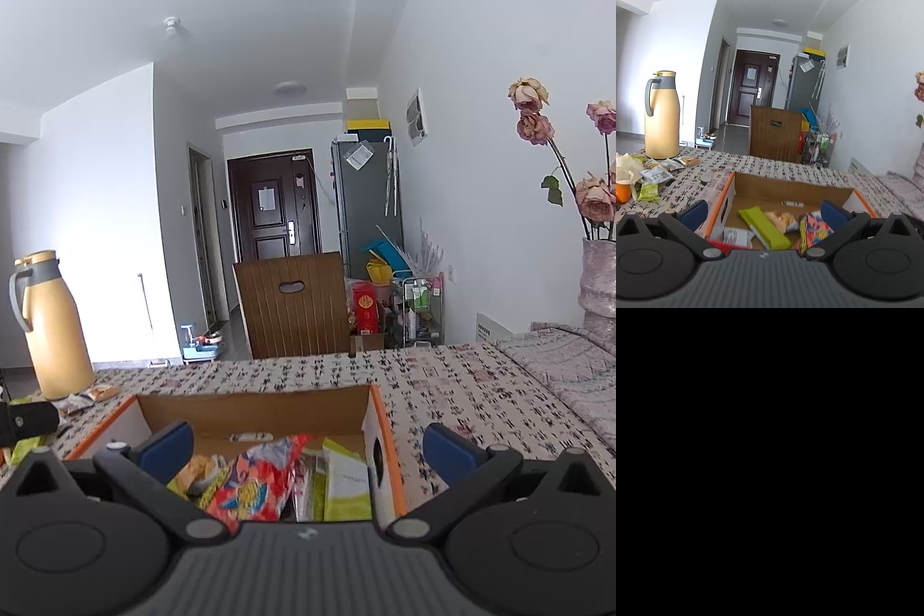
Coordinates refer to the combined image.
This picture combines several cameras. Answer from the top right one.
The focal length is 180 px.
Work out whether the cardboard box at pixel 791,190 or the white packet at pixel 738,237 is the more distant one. The cardboard box
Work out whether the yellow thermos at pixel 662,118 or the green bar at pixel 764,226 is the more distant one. The yellow thermos
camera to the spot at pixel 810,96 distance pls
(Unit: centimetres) 299.9 centimetres
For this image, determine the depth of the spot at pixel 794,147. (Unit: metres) 1.316 metres
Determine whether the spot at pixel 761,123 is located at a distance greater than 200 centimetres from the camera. No
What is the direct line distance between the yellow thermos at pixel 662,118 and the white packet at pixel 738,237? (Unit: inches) 18.3 inches
